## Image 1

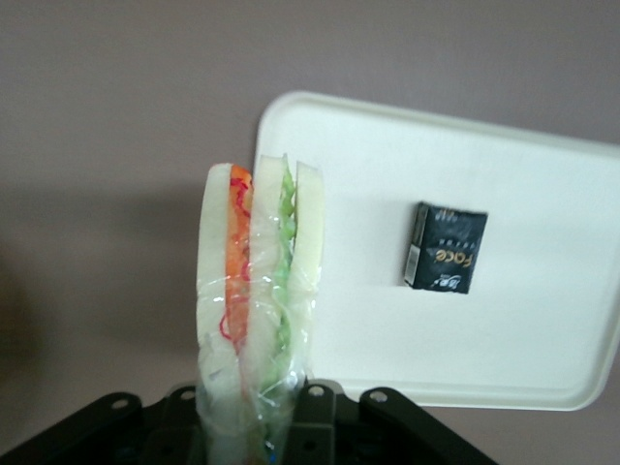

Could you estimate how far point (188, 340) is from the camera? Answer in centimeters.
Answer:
32.9 centimeters
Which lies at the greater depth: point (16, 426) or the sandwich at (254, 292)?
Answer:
point (16, 426)
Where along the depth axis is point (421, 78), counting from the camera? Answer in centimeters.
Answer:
30.5 centimeters
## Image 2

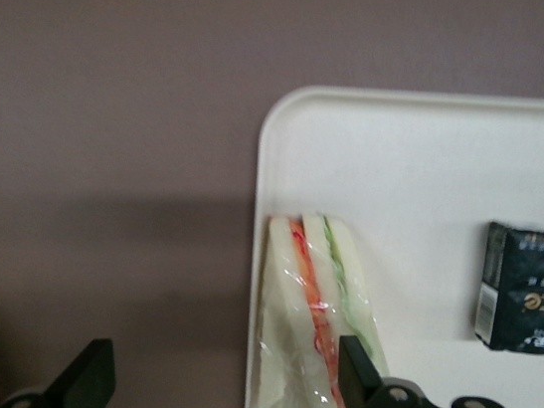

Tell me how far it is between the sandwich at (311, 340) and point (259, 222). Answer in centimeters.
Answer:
7.8 centimeters
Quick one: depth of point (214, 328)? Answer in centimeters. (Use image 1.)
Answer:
12.7 centimeters
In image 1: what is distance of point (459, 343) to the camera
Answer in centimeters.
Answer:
36.4 centimeters
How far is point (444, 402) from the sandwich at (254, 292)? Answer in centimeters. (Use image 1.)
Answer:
32.0 centimeters
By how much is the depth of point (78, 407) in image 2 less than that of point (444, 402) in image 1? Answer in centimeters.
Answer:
26.0 centimeters
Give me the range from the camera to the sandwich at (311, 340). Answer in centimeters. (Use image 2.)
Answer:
19.5 centimeters
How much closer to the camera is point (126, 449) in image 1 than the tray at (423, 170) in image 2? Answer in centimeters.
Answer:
13.3 centimeters
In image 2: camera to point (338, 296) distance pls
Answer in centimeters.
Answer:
20.8 centimeters
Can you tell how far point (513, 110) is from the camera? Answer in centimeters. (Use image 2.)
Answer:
22.6 centimeters
